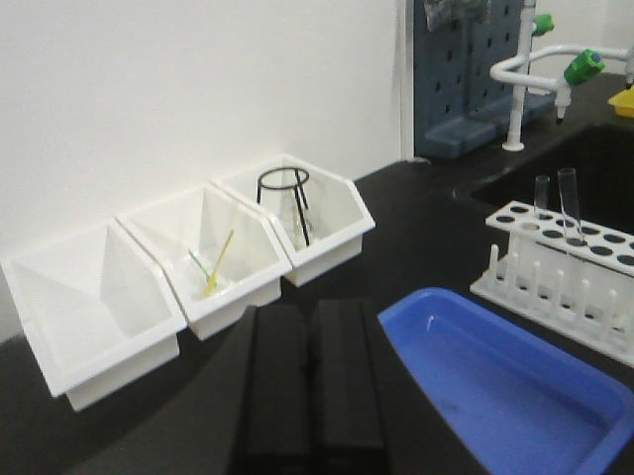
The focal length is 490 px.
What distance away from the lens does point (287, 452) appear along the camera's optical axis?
7.4cm

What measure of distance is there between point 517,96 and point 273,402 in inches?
41.95

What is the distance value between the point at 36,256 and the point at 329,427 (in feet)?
2.31

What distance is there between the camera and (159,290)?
58.3cm

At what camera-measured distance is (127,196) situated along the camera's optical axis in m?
0.73

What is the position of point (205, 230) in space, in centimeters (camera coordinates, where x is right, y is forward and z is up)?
(-16.8, 80.3, -2.1)

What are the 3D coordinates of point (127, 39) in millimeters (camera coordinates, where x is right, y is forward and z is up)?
(-244, 665, 242)

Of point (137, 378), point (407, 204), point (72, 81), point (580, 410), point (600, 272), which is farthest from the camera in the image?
point (407, 204)

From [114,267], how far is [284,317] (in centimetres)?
67.9

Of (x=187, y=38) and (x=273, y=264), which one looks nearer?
(x=273, y=264)

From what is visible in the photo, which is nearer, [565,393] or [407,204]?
[565,393]

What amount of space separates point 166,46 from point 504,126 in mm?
748

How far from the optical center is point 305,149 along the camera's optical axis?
0.92 m

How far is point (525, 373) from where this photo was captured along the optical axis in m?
0.53

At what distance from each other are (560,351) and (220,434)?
53.5 centimetres

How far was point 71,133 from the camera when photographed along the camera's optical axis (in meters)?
0.66

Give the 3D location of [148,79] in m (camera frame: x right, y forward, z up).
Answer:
(-0.228, 0.699, 0.197)

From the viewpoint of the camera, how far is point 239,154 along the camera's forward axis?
32.73 inches

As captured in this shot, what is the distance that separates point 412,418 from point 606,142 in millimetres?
1271

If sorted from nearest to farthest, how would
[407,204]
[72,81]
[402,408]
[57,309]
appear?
[402,408]
[72,81]
[57,309]
[407,204]

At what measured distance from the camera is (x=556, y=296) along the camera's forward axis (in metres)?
0.58

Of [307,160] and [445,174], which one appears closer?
[307,160]

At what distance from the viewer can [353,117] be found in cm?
96.2
